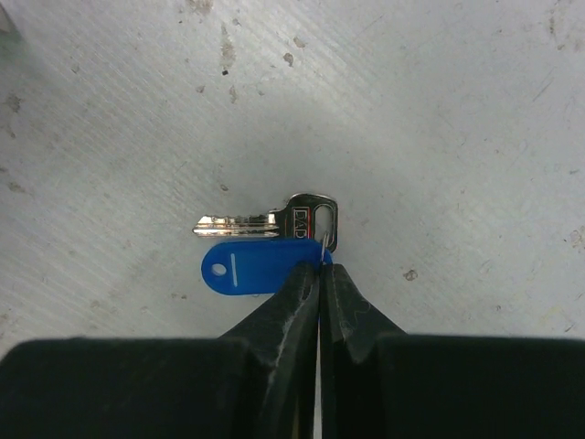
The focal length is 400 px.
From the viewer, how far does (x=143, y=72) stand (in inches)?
5.32

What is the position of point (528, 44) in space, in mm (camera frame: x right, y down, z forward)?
(86, -64, 137)

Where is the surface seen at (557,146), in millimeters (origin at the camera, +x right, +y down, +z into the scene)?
(104, -29, 147)

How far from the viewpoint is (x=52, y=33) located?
0.13m

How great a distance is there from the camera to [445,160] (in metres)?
0.15

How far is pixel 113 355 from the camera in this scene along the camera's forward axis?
1.36 inches

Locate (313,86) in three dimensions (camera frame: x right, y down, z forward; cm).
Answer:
(0.7, -4.6, 13.8)

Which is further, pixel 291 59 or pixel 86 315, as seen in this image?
pixel 86 315

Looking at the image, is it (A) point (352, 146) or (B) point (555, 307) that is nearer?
(A) point (352, 146)

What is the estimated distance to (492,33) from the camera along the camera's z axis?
13.6cm

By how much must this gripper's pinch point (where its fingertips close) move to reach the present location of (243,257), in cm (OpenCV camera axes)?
(-2.8, -0.4, 0.0)

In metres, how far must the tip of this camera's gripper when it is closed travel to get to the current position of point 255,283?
0.02

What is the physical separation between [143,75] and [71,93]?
24 mm

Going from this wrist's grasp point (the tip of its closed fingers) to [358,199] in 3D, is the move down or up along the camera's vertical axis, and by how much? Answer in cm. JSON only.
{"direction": "up", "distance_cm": 2.5}

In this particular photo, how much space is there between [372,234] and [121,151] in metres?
0.10

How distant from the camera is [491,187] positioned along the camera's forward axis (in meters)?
0.15

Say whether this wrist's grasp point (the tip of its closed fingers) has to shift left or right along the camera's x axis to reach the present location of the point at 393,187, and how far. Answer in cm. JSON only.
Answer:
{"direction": "right", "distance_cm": 2.9}

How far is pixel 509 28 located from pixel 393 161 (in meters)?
0.06

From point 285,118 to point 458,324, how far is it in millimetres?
112

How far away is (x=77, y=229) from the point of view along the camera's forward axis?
0.486ft

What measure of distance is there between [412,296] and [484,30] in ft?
0.34

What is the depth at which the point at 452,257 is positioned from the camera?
6.18 inches

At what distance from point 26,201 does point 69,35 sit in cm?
5.8

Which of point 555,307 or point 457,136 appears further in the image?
point 555,307

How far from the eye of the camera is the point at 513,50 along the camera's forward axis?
137mm
